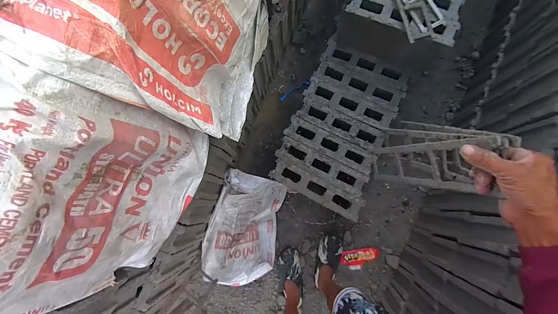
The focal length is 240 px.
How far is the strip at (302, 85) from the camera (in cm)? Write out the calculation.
Opposite edges: (279, 99), (310, 82)
True size ≈ 19.9 cm
Size in the image = √((310 - 279)² + (99 - 82)²) = 35 px
Distance = focal length · true size / size in the image = 240 · 19.9 / 35 = 136.5 cm
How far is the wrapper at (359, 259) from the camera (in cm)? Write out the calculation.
Opposite edges: (340, 259), (378, 255)
True size ≈ 19.3 cm
Size in the image = √((378 - 340)² + (259 - 255)²) = 38 px
Distance = focal length · true size / size in the image = 240 · 19.3 / 38 = 121.9 cm
